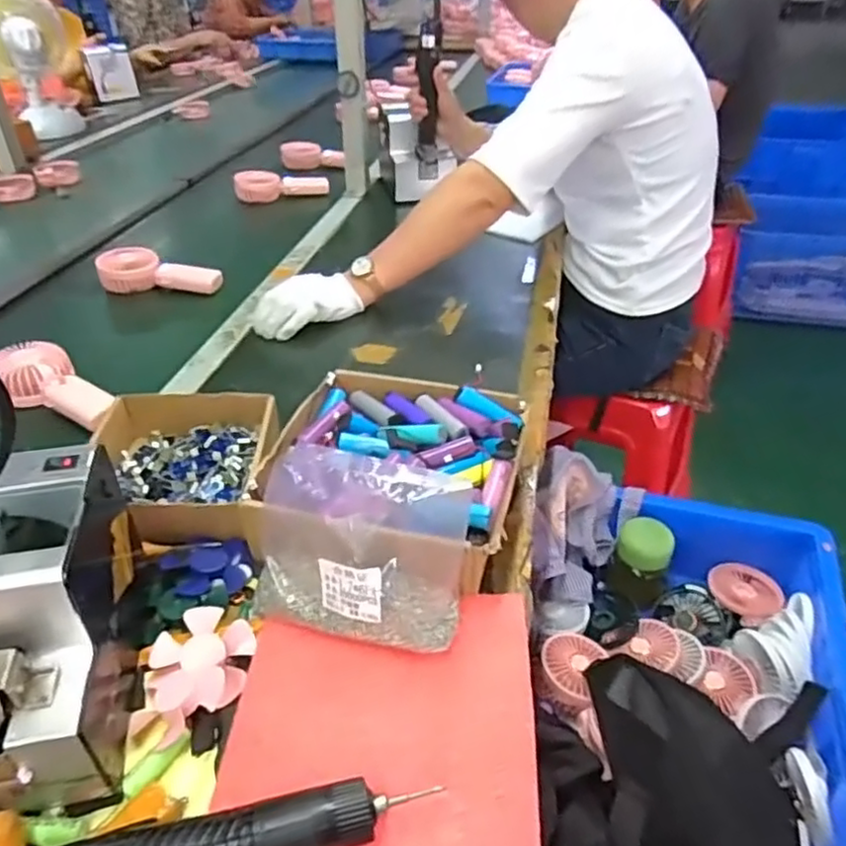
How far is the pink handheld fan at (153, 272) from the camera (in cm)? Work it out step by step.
Edge pixels: (96, 271), (221, 271)
Physical size ≈ 18.7 cm
Size in the image = 221 − 96 = 125 px
Focal length ≈ 670 px
Depth = focal length × physical size ÷ size in the image = 670 × 18.7 ÷ 125 = 100.2 cm
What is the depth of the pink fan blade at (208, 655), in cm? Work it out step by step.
Edge pixels: (149, 653), (255, 653)
Physical size ≈ 7.6 cm
Size in the image = 255 − 149 = 106 px
Depth = focal length × physical size ÷ size in the image = 670 × 7.6 ÷ 106 = 48.0 cm
